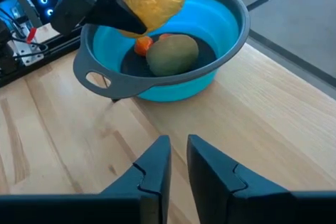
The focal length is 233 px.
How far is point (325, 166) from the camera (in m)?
0.236
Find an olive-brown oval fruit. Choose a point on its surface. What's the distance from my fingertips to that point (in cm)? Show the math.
Where the fingertips would meet: pixel (183, 148), depth: about 10.9 cm
Olive-brown oval fruit: pixel (173, 54), depth: about 28.7 cm
Forward = object depth - fingertip depth = 28.7 - 10.9 = 17.8 cm
Right of the fingertips: about 0.4 cm
Down from the fingertips: about -8.6 cm
Total distance = sqrt(forward^2 + right^2 + down^2) = sqrt(17.8^2 + 0.4^2 + (-8.6)^2) = 19.8 cm
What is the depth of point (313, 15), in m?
1.957
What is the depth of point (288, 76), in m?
0.311
